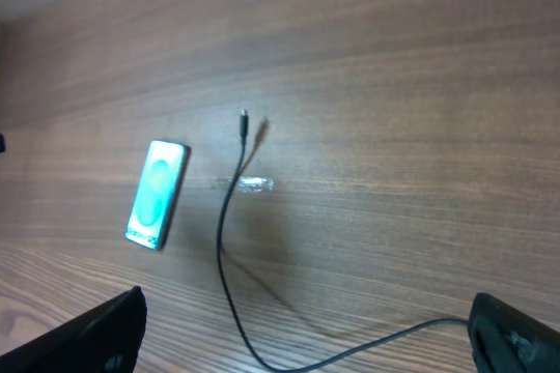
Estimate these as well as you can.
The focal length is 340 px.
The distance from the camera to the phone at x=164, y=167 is forty-six centimetres.
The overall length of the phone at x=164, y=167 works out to fourteen centimetres.
